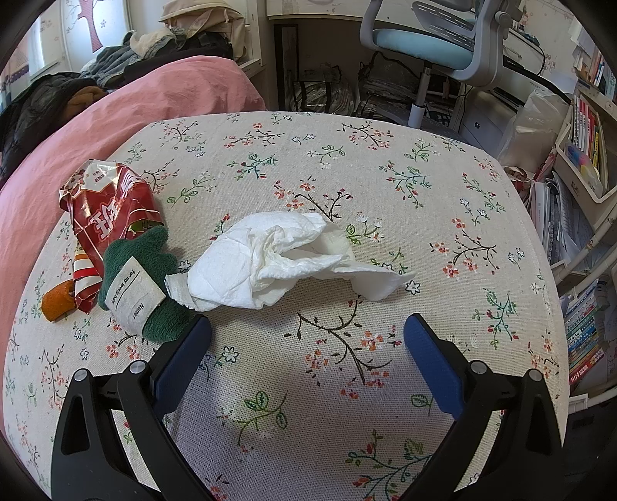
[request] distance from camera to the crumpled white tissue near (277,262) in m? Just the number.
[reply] 0.093
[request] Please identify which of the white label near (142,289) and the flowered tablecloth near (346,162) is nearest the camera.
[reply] white label
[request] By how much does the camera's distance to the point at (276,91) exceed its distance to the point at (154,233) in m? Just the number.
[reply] 0.825
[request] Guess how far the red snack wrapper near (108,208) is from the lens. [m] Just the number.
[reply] 0.136
